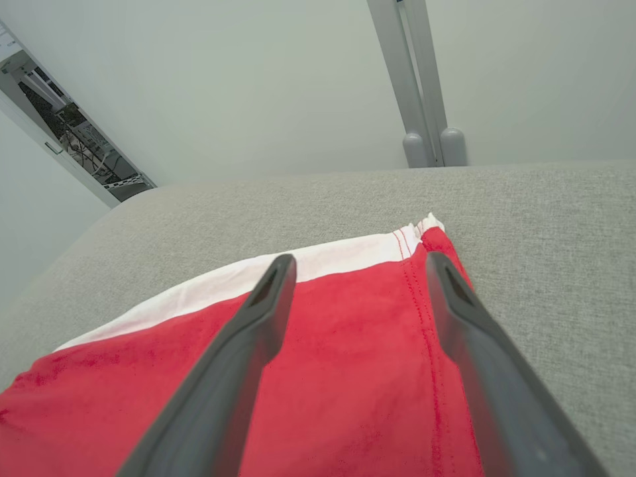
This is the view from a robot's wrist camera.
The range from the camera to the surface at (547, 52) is 39.3 centimeters.
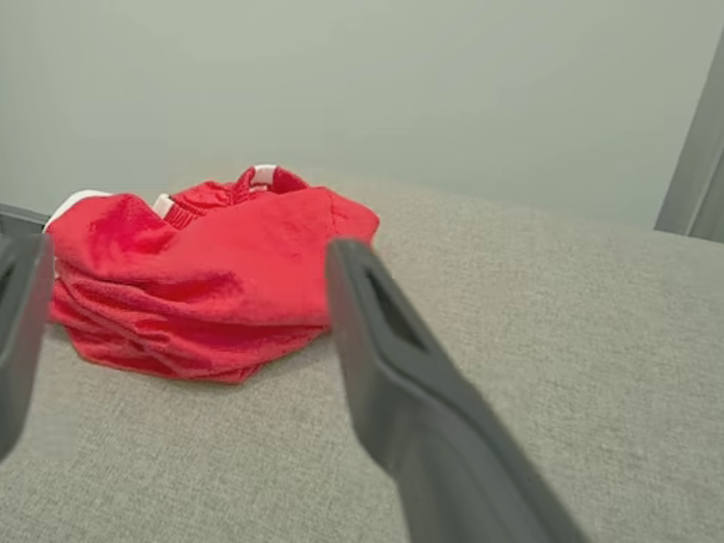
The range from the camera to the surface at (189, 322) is 32.8 centimeters.
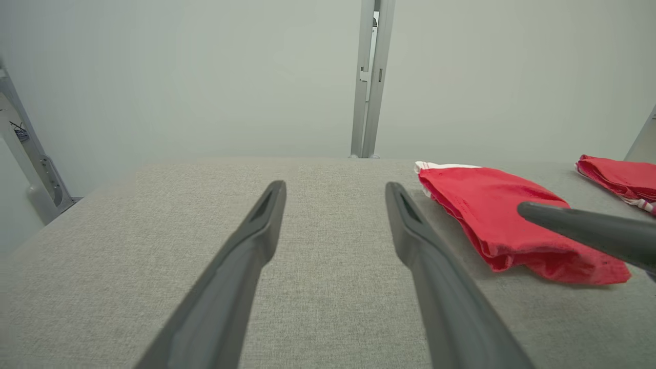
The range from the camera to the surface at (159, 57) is 65.0 centimeters.
